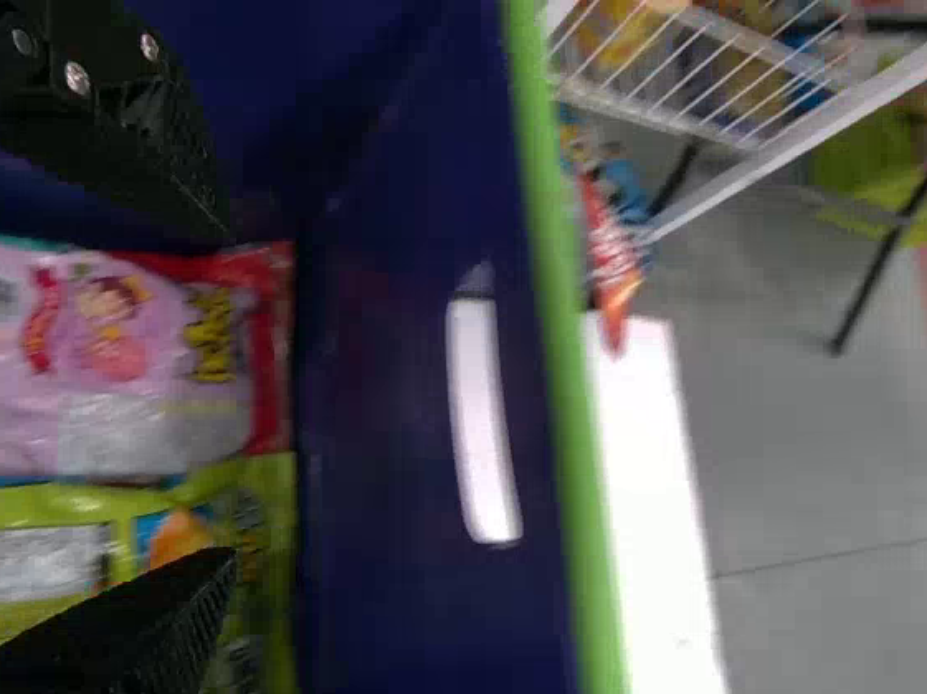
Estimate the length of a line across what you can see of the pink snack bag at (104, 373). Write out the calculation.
Real size ≈ 13.0 cm
Opposite edges: (104, 253), (104, 475)
Size in the image = 475 − 253 = 222 px
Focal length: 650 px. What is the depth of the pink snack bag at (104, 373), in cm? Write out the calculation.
Distance from the camera = focal length × real size / size in the image = 650 × 13.0 / 222 = 38.1 cm
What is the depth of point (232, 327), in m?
0.412
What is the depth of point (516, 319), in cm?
23.6
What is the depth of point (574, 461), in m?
0.211
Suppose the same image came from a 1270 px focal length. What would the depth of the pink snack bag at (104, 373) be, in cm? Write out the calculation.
Distance from the camera = focal length × real size / size in the image = 1270 × 13.0 / 222 = 74.4 cm
